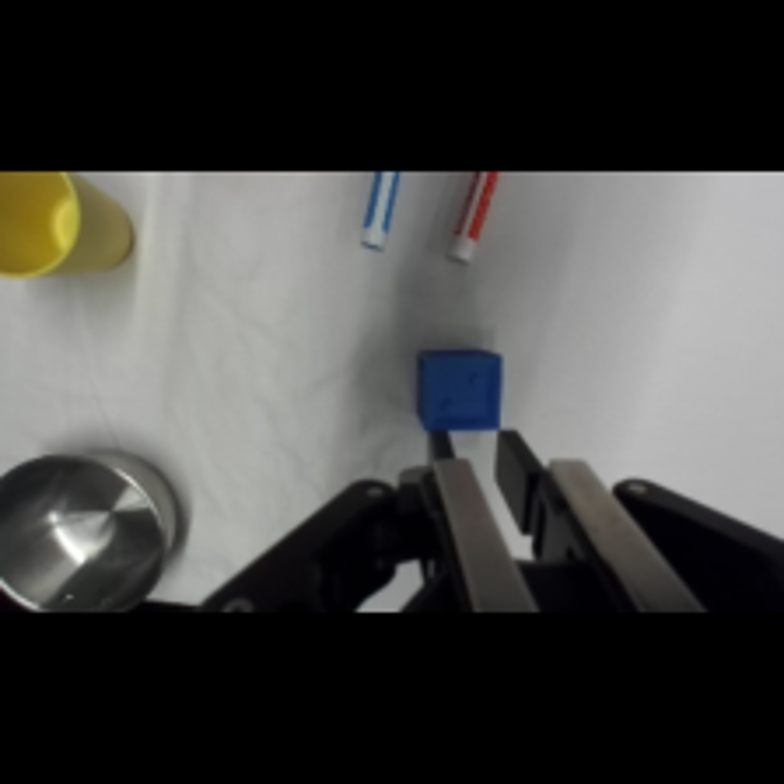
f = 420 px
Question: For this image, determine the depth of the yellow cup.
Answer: 30.9 cm from the camera.

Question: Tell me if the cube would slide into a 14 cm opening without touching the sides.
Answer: Yes

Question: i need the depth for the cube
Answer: 30.3 cm from the camera.

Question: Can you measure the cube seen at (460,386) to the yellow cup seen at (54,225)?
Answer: My estimate is 31.8 cm.

